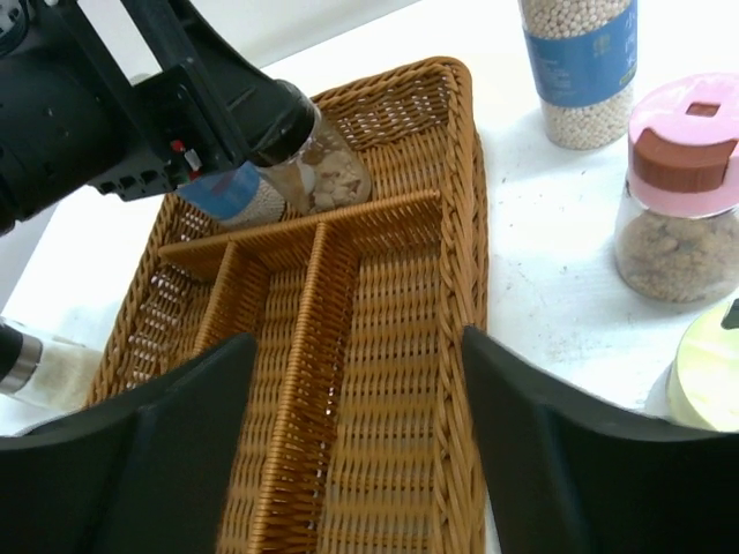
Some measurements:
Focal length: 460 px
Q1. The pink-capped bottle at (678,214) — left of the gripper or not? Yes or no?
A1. no

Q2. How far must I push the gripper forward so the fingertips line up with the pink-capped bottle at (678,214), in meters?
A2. 0.057 m

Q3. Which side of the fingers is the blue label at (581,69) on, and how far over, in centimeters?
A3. right 12.5 cm

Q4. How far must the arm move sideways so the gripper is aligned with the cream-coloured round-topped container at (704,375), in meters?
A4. right 0.103 m

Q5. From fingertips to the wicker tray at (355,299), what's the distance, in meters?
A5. 0.182 m

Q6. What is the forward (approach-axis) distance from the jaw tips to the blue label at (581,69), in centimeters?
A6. 17.3 cm

